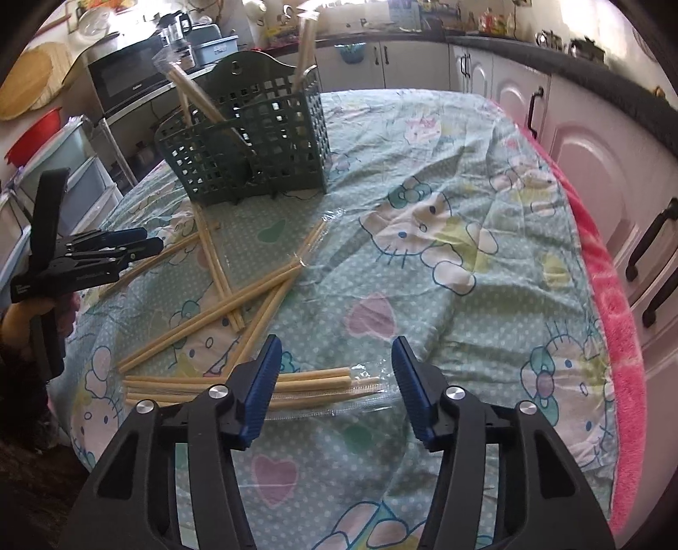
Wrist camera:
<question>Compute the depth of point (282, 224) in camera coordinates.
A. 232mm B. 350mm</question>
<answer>A</answer>
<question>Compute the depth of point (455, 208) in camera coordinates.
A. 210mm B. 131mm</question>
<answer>A</answer>
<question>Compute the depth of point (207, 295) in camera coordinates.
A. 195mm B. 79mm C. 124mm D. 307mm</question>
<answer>A</answer>
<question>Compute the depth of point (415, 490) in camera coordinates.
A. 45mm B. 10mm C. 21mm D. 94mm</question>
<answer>D</answer>
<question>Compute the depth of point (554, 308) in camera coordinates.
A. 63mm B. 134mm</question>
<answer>B</answer>
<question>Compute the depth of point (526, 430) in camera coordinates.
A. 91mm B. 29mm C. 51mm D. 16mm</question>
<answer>C</answer>
